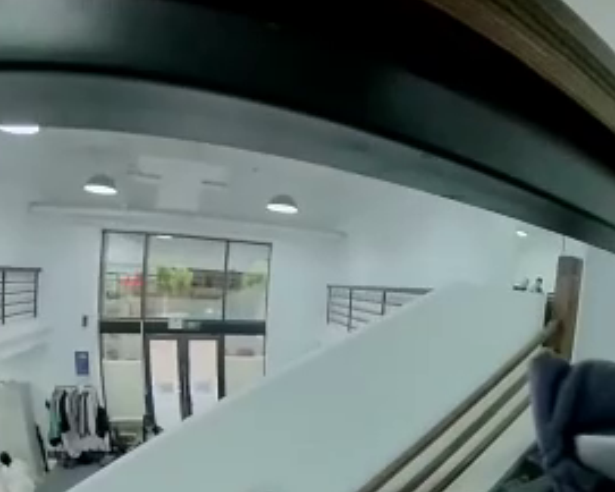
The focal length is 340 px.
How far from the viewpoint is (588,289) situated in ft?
11.131

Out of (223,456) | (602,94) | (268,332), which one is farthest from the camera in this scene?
(268,332)

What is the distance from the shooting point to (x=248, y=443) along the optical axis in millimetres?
1498

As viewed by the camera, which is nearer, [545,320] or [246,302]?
[545,320]

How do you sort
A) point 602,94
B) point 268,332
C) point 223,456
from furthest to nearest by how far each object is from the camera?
point 268,332 > point 223,456 > point 602,94

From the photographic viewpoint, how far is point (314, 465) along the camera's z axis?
151.9cm

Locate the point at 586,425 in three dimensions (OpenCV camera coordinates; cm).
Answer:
(14.1, 9.4, 12.3)

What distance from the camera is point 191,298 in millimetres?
7707

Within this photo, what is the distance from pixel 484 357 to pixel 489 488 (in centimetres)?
89.4

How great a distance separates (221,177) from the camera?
6093mm

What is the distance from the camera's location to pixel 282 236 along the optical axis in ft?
26.360

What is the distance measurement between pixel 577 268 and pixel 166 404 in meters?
7.961

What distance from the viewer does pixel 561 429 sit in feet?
0.427

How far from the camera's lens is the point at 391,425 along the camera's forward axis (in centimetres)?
161.4

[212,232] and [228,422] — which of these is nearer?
[228,422]

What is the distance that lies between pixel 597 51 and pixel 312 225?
766.4 centimetres

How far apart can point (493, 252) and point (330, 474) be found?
8.260ft

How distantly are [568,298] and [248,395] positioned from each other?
203.6 cm

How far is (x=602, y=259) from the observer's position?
10.649ft

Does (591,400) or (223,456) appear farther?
(223,456)

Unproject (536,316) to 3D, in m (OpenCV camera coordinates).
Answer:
(1.466, 0.424, 1.889)

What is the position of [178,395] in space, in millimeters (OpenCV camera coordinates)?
(-2906, 2922, 7401)

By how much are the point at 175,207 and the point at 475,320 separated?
5.136 m
